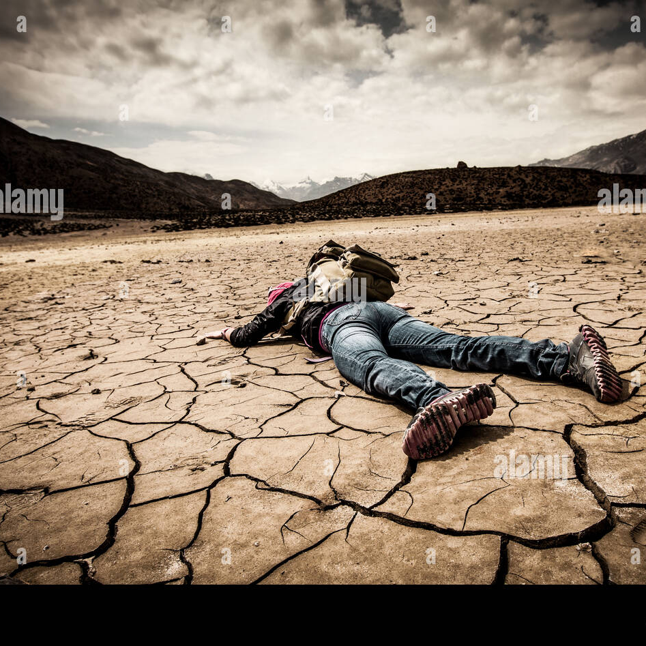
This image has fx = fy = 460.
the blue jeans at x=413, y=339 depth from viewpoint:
1.51m
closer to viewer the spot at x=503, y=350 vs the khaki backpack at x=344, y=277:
the spot at x=503, y=350
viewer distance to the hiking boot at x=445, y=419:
1.09m
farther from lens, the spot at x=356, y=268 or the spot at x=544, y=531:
the spot at x=356, y=268
